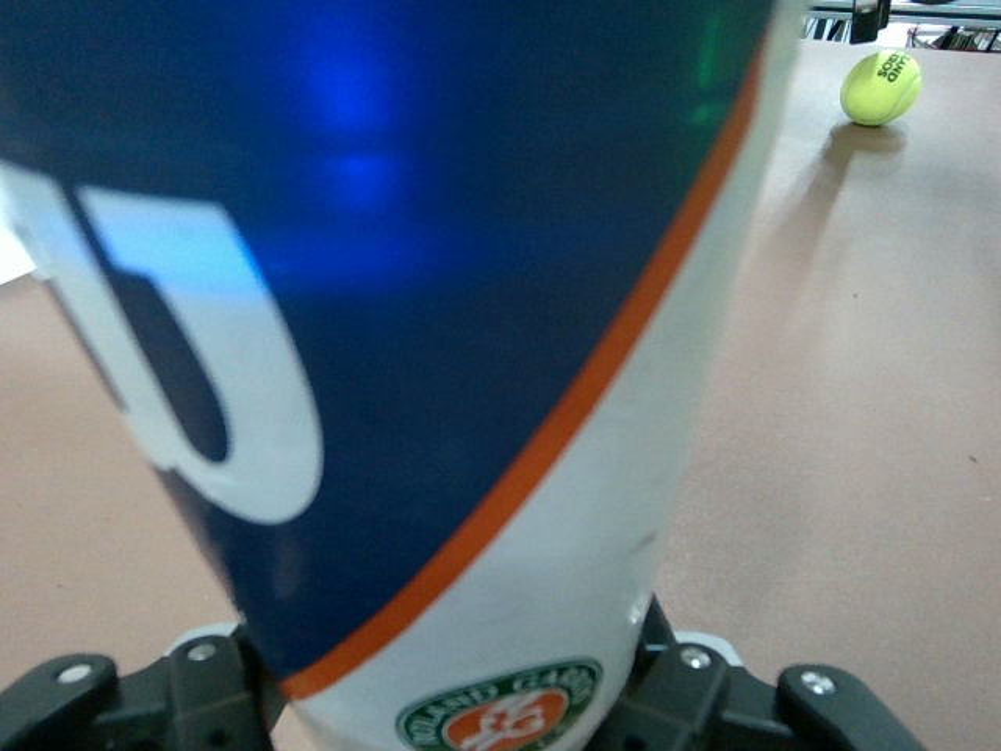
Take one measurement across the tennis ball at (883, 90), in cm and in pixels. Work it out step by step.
Actual size ≈ 6.9 cm
Opposite edges: (857, 64), (904, 111)
Size in the image = √((904 - 857)² + (111 - 64)²) = 66 px
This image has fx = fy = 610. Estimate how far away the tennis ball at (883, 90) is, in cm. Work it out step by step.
Distance from the camera = focal length × actual size / size in the image = 610 × 6.9 / 66 = 63.8 cm
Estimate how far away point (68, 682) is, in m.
0.099
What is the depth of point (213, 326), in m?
0.046
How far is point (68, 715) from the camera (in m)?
0.093
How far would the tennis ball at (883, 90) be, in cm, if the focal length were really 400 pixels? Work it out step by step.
Distance from the camera = focal length × actual size / size in the image = 400 × 6.9 / 66 = 41.8 cm
